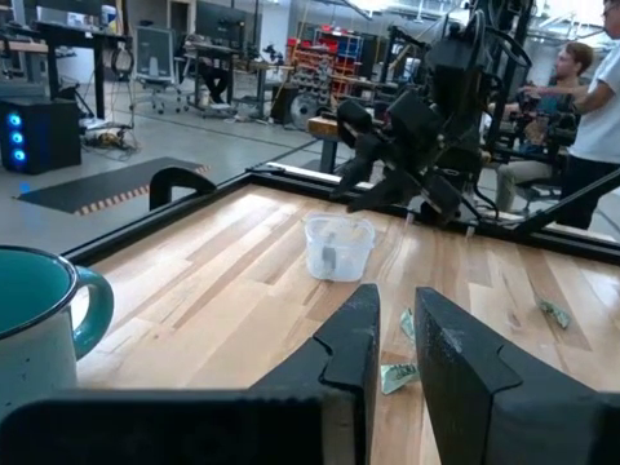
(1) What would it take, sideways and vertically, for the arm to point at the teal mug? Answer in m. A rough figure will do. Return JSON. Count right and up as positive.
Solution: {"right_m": -0.19, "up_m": -0.07}
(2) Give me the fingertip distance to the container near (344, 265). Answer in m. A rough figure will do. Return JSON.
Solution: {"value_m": 0.39}
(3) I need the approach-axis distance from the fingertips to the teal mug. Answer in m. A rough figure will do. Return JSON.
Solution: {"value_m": 0.08}
